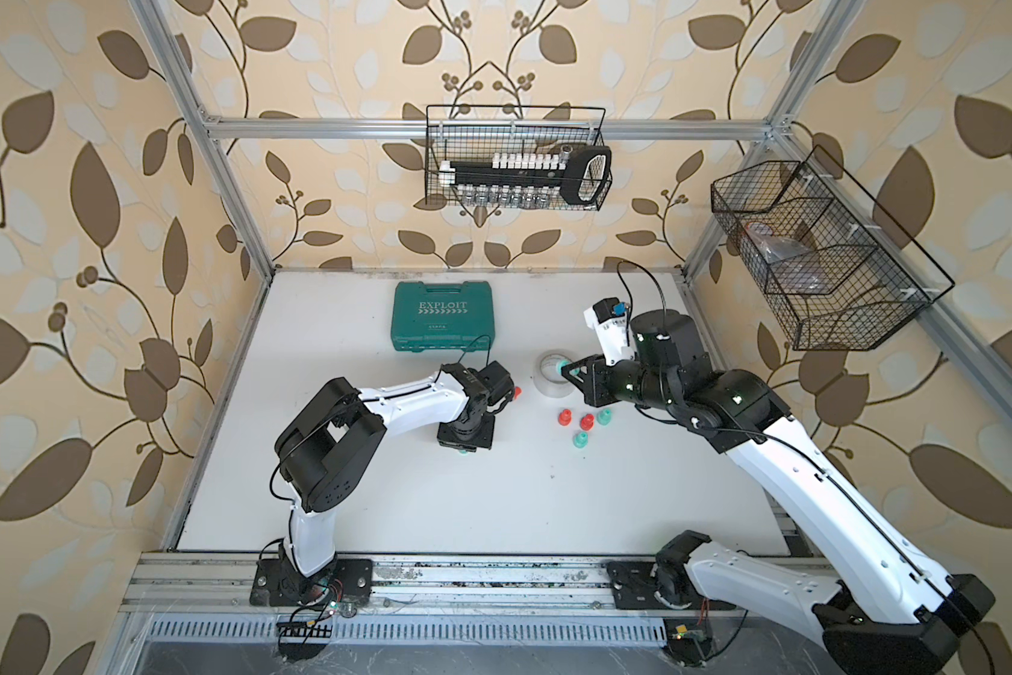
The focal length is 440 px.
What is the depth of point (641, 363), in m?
0.549
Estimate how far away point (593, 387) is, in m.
0.602
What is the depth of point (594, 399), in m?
0.604
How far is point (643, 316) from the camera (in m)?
0.554
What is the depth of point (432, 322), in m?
1.060
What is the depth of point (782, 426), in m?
0.453
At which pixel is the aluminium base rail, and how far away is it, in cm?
(624, 596), 74.5 cm
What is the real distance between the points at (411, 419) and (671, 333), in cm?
32.5
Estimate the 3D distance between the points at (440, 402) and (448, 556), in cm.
36.9
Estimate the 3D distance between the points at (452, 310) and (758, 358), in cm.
70.6
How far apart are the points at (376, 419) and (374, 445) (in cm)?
2.9
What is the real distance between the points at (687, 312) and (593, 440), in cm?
46.3
